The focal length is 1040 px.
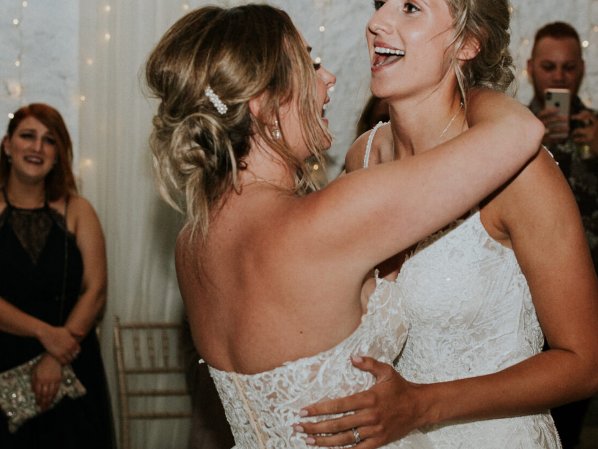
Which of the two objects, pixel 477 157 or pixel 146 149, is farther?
pixel 146 149

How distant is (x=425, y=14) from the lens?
186cm

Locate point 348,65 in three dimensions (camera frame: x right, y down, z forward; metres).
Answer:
(0.20, -0.63, 4.11)

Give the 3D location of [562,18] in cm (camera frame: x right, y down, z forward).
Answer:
(111, -87, 439)

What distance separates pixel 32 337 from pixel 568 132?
1867mm

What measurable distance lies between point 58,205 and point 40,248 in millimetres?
174

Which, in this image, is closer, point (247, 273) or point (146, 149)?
point (247, 273)

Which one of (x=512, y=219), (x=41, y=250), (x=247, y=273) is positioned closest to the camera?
(x=247, y=273)

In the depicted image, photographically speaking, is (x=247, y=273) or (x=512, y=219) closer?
(x=247, y=273)

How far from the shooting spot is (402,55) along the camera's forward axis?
1.87 meters

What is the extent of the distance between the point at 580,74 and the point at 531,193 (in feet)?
7.42

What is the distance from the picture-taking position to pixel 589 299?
168 cm

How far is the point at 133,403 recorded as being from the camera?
3836 millimetres

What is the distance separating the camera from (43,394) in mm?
3288

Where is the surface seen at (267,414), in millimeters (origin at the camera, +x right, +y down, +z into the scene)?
(-46, 285, 1558)

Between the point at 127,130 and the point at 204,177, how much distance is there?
89.3 inches

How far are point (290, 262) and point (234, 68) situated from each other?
1.04 ft

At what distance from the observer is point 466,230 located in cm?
184

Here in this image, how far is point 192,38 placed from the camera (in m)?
1.58

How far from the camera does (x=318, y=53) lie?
4055 millimetres

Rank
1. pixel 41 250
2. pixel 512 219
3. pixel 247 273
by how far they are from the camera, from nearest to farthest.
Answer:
1. pixel 247 273
2. pixel 512 219
3. pixel 41 250

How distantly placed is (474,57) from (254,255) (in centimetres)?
71

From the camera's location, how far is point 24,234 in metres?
3.40
